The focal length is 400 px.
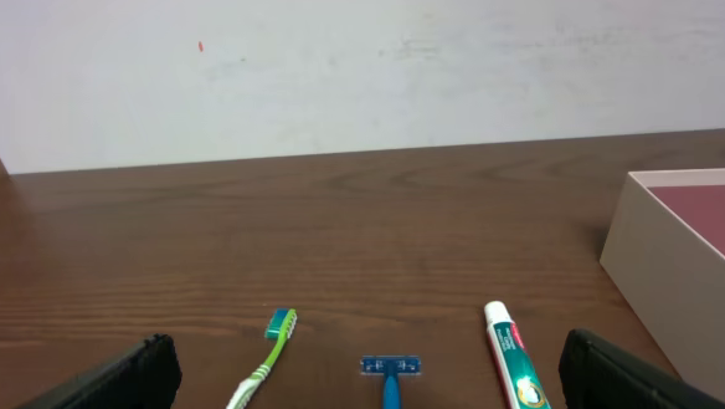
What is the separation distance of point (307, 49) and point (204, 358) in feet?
1.324

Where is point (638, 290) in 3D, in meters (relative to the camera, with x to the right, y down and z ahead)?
(0.211, 0.065, 0.305)

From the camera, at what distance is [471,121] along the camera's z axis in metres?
0.592

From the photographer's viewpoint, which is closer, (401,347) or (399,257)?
(401,347)

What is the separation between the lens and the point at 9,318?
0.352 m

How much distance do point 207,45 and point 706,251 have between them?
562 millimetres

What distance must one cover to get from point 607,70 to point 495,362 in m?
0.474

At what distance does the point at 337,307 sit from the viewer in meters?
0.338

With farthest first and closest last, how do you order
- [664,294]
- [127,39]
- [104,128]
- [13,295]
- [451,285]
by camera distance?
[104,128] → [127,39] → [13,295] → [451,285] → [664,294]

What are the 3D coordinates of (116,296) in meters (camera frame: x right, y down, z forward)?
(-0.229, 0.086, 0.369)

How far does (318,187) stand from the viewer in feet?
1.733

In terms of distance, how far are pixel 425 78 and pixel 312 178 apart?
0.207 meters

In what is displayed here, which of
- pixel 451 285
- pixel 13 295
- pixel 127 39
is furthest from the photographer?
pixel 127 39

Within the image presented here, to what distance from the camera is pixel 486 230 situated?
1.382 ft

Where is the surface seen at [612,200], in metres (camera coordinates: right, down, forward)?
(0.283, -0.004, 0.455)

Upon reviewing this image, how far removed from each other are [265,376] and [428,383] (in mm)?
113

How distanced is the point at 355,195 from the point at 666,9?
0.465 meters

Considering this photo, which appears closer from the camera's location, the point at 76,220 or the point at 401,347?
the point at 401,347

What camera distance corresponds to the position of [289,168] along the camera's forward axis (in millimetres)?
584

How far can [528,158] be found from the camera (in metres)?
0.559

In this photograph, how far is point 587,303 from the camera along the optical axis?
1.059 feet

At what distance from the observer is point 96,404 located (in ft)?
0.220

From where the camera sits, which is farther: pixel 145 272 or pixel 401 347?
pixel 145 272
